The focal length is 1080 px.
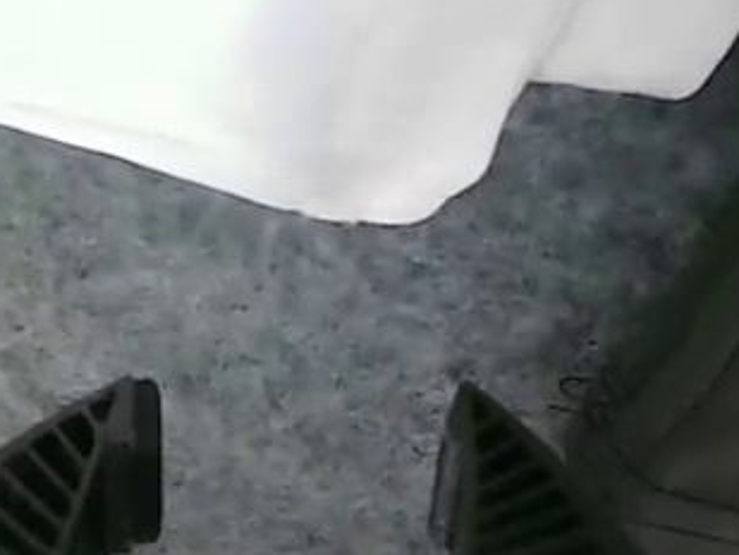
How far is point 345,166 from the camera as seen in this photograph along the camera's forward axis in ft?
0.55

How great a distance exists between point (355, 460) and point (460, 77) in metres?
0.08

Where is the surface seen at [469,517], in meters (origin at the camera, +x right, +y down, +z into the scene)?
(0.010, 0.023, 0.107)

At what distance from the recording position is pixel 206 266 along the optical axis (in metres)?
0.18

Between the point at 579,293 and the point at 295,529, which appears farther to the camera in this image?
the point at 295,529

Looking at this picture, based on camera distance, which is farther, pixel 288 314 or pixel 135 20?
pixel 288 314

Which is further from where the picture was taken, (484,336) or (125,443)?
(484,336)

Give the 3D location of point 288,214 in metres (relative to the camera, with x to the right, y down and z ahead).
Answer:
(-0.013, -0.010, 0.171)

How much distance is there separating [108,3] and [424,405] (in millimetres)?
91

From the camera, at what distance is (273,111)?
0.16 metres

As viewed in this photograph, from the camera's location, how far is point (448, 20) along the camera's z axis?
0.15 meters

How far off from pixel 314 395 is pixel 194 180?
49mm

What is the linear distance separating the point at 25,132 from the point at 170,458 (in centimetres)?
7.2

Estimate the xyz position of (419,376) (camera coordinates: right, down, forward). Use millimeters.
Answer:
(9, 17, 192)

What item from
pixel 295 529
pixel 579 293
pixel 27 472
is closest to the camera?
pixel 27 472

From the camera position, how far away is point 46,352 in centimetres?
18.7

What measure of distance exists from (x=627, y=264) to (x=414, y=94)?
4.7 centimetres

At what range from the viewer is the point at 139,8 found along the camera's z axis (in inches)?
5.89

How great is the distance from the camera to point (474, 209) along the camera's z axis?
0.563ft

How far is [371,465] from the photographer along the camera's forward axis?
20.5 cm

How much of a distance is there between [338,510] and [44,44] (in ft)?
0.35

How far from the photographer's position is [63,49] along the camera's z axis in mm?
153

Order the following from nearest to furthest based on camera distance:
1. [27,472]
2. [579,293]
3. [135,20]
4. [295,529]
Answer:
[27,472] < [135,20] < [579,293] < [295,529]
